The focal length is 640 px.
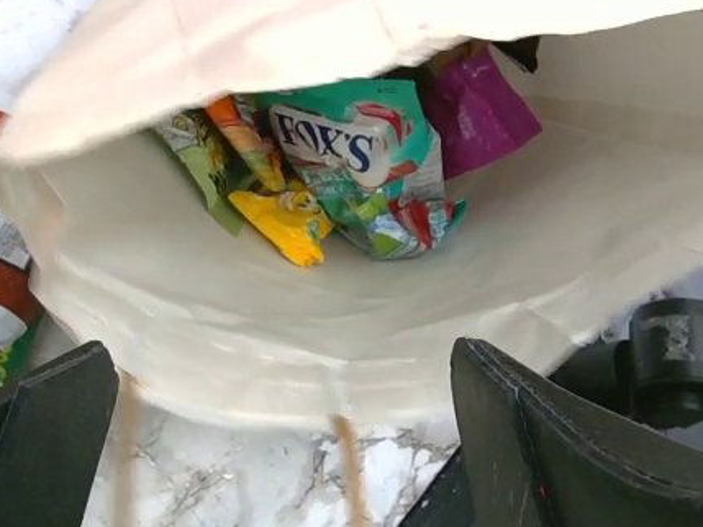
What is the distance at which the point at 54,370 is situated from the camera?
11.5cm

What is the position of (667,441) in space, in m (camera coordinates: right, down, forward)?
(0.043, 0.024, 0.089)

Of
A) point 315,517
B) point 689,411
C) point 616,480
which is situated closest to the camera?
point 616,480

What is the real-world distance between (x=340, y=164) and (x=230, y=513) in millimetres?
203

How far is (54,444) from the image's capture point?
0.109 meters

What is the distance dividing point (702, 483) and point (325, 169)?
0.981 ft

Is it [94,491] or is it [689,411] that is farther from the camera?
[689,411]

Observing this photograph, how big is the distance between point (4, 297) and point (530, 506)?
0.237 m

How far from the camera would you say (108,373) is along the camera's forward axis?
0.141 metres

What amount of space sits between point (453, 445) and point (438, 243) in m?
0.179

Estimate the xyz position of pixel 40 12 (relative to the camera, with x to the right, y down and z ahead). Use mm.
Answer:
(-186, -150, 373)

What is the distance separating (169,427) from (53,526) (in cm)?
24.7

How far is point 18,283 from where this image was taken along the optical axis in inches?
10.46

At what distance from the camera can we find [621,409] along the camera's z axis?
0.508 meters

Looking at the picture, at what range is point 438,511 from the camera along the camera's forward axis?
445 millimetres

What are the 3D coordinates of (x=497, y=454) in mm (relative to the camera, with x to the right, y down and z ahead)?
(26, 34, 117)

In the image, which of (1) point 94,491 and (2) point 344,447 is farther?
(2) point 344,447

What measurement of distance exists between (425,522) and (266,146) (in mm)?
273

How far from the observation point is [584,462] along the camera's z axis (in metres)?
0.081

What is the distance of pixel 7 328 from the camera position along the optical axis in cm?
26.0

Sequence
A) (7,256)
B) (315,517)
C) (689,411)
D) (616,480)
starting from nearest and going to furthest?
(616,480)
(7,256)
(315,517)
(689,411)

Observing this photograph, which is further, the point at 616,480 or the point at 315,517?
the point at 315,517

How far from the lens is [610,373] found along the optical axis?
1.676ft
